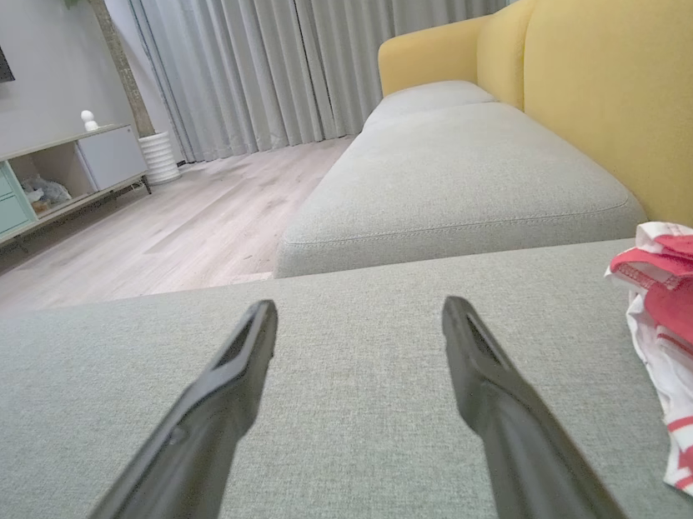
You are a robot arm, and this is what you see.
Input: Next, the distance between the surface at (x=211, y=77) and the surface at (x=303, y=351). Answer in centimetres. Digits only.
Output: 385.7
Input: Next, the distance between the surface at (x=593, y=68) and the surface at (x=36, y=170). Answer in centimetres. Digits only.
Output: 290.9
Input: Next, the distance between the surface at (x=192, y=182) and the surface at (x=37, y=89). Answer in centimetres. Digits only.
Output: 104.5
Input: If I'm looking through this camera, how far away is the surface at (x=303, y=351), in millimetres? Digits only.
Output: 292
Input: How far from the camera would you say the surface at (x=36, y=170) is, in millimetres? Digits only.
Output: 2497
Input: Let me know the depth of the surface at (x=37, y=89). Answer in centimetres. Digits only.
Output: 255.2
